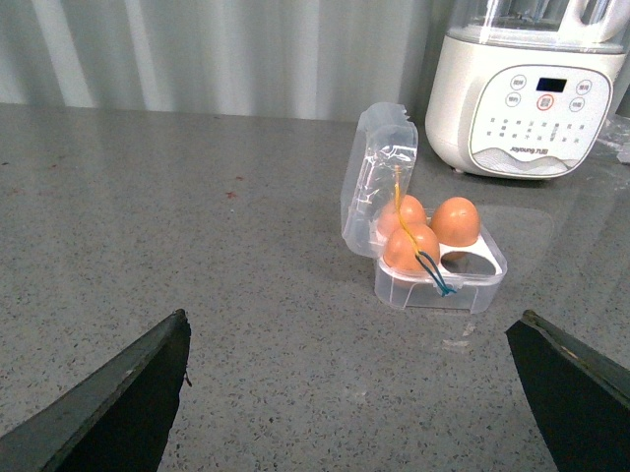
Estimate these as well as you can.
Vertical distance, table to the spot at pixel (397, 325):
0.000 metres
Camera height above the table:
0.206 metres
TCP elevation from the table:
0.135 metres
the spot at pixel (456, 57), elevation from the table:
0.151 metres
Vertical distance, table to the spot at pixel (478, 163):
0.036 metres
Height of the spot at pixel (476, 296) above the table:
0.018 metres
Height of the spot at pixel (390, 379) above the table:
0.000 metres
